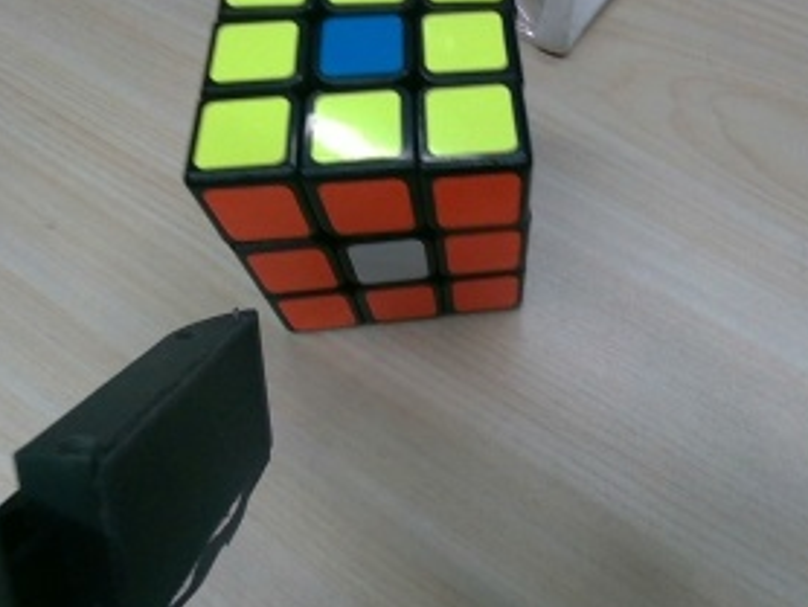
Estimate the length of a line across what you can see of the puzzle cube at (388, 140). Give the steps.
True size ~ 5.5 cm
Endpoints: (193, 140), (527, 140)
Size in pixels = 527 - 193 = 334 px
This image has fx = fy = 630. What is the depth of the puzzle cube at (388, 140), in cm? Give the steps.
Depth = focal length * true size / size in pixels = 630 * 5.5 / 334 = 10.4 cm
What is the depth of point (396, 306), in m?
0.142
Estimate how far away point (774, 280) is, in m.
0.158
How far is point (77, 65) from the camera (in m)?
0.190
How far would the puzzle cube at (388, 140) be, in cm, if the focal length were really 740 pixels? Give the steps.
Depth = focal length * true size / size in pixels = 740 * 5.5 / 334 = 12.2 cm
